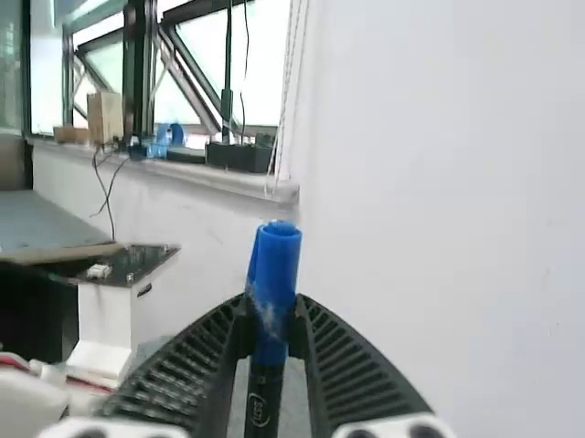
lens-to-pixel (x=200, y=130) distance = 1.109 meters.
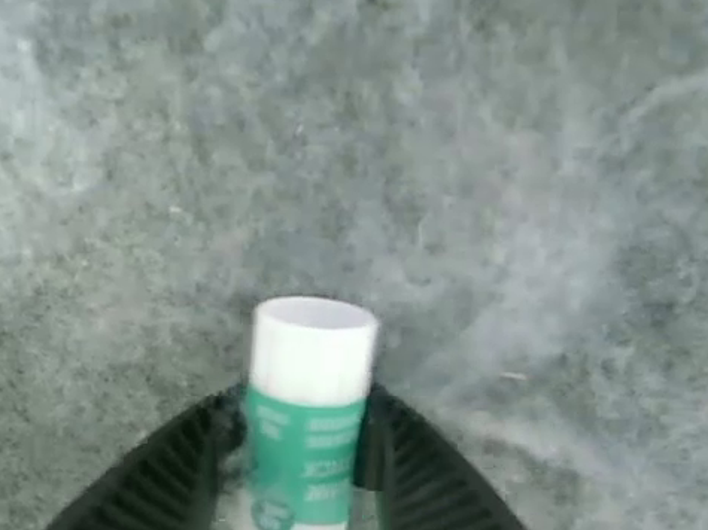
lens-to-pixel (x=634, y=502) distance = 0.126 meters.
